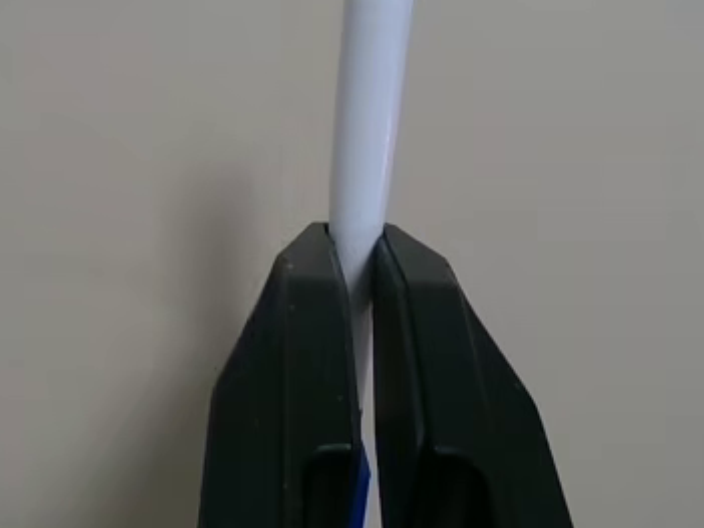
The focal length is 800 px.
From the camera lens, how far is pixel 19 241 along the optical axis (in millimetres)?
170

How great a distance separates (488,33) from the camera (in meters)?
0.188

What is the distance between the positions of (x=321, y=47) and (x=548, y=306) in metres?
0.082

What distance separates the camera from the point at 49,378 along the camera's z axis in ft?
0.571

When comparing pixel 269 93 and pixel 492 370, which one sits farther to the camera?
pixel 269 93

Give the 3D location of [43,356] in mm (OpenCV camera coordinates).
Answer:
(-69, 21, 173)

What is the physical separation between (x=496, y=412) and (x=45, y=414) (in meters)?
0.120

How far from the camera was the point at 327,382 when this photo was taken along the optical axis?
9.1 cm

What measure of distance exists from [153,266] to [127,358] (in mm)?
22

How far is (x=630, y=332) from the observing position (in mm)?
203

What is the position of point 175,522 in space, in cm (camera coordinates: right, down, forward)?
(-4.1, 5.9, 18.3)

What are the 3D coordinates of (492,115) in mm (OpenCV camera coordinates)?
(33, -35, 190)

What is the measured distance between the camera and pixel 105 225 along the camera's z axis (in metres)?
0.174

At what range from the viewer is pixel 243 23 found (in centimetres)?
17.6

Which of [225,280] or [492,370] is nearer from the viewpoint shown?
[492,370]

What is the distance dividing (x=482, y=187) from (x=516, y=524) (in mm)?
122

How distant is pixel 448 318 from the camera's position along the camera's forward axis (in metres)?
0.105

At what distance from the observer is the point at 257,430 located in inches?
3.39

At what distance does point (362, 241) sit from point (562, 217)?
0.087 metres

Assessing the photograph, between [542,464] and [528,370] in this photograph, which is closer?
[542,464]
